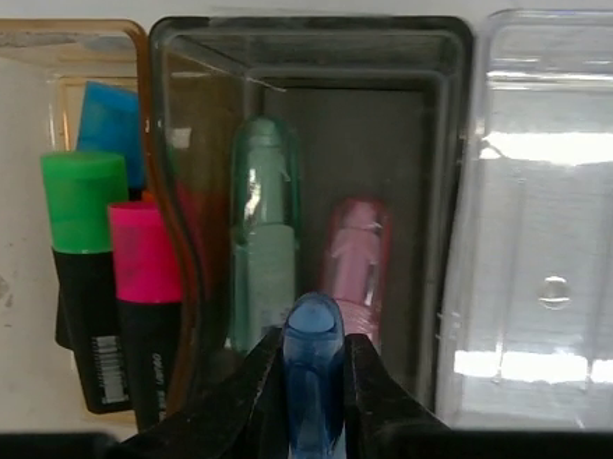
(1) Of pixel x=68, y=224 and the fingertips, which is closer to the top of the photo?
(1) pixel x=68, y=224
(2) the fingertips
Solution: 1
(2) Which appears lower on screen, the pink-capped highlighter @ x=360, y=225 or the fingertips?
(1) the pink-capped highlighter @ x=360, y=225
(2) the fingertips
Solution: 2
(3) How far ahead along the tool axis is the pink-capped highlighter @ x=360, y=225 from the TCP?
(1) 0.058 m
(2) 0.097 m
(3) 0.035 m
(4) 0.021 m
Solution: 1
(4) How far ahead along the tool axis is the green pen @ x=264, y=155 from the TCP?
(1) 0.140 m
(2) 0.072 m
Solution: 2
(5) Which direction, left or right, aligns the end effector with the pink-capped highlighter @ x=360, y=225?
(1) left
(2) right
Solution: 2
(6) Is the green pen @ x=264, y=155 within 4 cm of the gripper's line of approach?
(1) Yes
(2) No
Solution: 1
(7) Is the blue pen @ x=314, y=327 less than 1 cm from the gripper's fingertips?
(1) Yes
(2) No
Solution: 2
